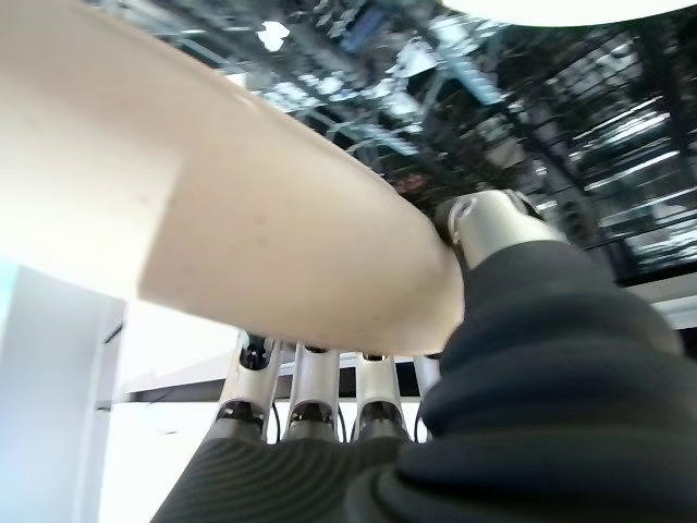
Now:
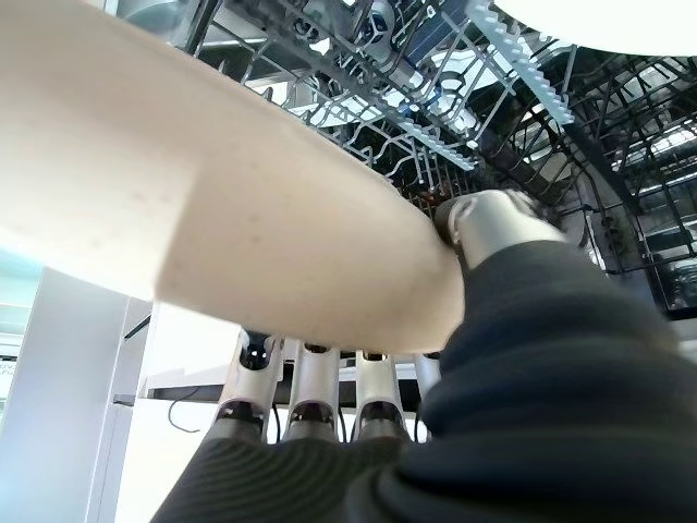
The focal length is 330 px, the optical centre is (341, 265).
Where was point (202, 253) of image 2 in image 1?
moved
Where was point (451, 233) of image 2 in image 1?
on the gripper
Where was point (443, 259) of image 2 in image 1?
moved
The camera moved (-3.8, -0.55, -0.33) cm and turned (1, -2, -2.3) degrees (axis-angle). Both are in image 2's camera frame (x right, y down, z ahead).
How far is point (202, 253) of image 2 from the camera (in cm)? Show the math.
Match in image 1: it moved, so can't triangulate
Depth by eye ≈ 6.7 cm
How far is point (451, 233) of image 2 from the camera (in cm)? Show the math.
Match in image 1: it moves with the camera, so can't triangulate
Depth by eye ≈ 8.7 cm
